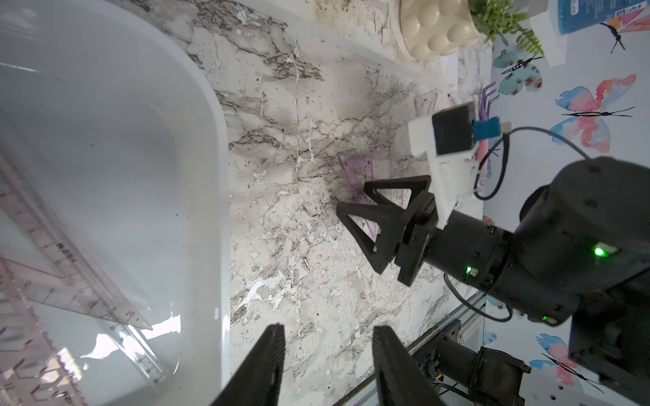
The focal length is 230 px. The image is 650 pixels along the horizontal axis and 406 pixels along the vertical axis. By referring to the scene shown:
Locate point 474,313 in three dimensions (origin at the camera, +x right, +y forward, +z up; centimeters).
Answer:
(39.1, 60.9, -26.6)

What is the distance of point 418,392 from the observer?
61 mm

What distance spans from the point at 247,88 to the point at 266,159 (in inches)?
2.34

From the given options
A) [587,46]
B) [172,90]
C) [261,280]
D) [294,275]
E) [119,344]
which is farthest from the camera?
[587,46]

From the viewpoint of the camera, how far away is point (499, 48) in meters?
0.61

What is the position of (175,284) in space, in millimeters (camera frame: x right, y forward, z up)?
(-118, 176, -56)

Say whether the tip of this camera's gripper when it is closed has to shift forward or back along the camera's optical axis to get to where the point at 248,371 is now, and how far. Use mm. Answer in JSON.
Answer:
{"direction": "back", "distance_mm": 27}

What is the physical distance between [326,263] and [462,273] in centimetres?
14.1

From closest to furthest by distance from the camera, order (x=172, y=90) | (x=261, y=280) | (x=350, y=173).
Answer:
(x=172, y=90)
(x=261, y=280)
(x=350, y=173)

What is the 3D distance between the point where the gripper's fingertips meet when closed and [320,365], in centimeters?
22.3

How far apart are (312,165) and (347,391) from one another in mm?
288

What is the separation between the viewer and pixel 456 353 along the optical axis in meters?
0.43

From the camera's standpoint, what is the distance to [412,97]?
14.41 inches

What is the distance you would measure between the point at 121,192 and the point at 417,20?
0.36 metres

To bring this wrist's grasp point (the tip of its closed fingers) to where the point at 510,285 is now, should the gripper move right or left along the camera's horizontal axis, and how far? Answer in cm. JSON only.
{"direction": "right", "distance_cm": 13.9}

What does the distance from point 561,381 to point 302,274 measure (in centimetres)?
74.6

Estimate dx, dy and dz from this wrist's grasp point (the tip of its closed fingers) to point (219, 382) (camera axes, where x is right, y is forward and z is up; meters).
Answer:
(-0.067, 0.045, -0.051)

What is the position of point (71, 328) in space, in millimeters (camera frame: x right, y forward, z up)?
(-158, 140, -70)

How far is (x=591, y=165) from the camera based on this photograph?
12.8 centimetres

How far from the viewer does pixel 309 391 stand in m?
0.27

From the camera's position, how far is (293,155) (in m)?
0.23

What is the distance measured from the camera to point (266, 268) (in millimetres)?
225

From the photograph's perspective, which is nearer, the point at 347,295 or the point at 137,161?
the point at 137,161

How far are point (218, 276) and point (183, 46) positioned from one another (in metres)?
0.16

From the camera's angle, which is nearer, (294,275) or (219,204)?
(219,204)

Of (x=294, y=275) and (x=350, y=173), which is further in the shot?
(x=350, y=173)

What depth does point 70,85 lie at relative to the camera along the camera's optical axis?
0.440ft
